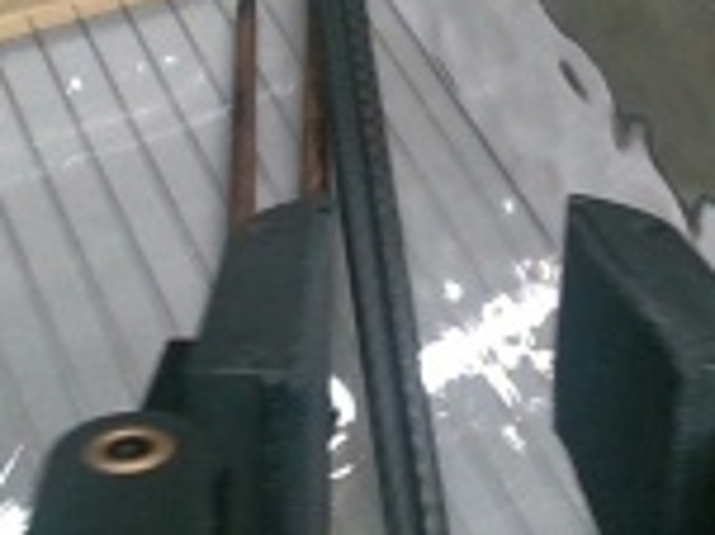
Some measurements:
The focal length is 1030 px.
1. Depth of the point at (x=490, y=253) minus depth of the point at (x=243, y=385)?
13.7 centimetres
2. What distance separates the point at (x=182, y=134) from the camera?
21.3 centimetres
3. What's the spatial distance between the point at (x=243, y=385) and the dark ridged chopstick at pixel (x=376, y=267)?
13.1 centimetres
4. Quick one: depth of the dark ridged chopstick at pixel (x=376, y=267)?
20.5 centimetres
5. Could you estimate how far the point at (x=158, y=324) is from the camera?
19.2 centimetres
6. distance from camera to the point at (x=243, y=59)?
22.3 centimetres
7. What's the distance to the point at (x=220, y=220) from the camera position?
20.5 centimetres
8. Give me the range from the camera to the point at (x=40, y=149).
20.6 centimetres
